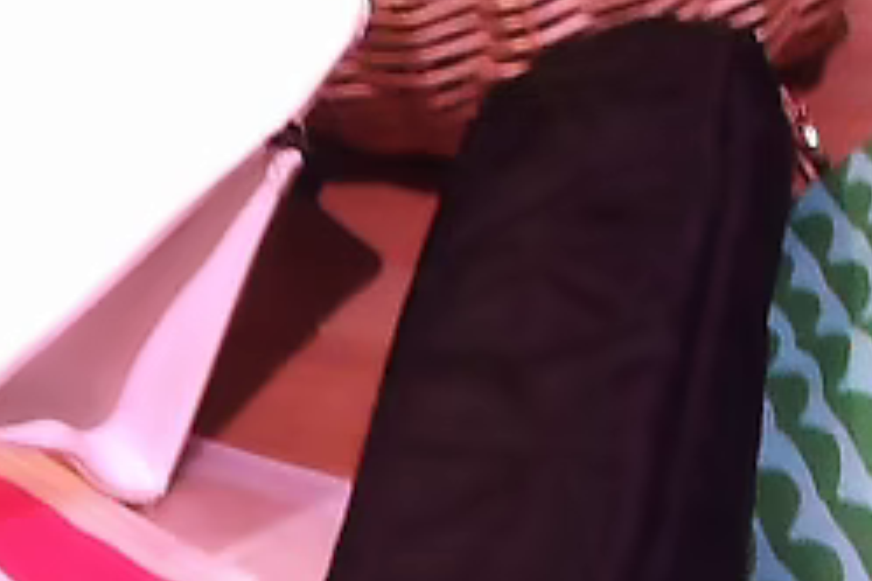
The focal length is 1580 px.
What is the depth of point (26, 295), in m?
0.39
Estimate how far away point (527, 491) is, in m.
0.31
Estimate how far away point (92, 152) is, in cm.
41.0
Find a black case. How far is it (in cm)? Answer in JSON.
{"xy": [548, 540], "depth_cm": 30.1}
